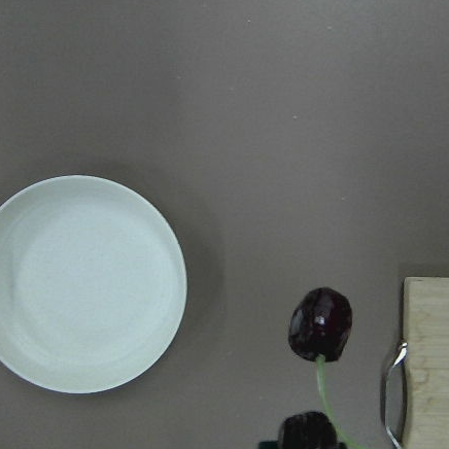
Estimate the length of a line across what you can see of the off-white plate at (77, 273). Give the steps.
Real span ≈ 20.1 cm
Edges: (77, 176), (77, 392)
Apparent span = 392 - 176 = 216 px
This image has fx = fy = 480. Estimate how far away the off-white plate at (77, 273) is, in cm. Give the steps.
Depth = focal length * real span / apparent span = 480 * 20.1 / 216 = 44.7 cm
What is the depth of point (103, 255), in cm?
45.9
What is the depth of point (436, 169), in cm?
47.0
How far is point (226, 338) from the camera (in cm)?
46.5
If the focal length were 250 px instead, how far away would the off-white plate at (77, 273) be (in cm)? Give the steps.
Depth = focal length * real span / apparent span = 250 * 20.1 / 216 = 23.3 cm
